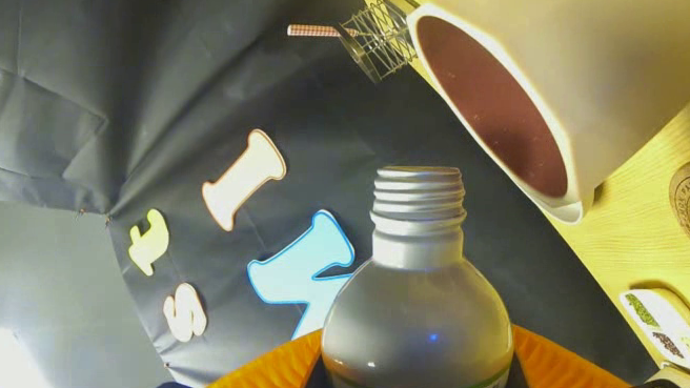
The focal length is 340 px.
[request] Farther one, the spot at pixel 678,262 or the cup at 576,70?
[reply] I'd go with the spot at pixel 678,262.
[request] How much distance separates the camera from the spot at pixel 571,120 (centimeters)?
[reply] It's about 4.9 centimeters away.
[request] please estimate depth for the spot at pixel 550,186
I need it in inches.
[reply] The depth is 3.2 inches.
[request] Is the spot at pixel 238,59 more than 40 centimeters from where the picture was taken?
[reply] yes
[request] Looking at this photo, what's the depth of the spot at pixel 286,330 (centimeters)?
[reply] Depth: 72.7 centimeters.
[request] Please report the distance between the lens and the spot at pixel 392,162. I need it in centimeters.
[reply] I'd say 66.2 centimeters.
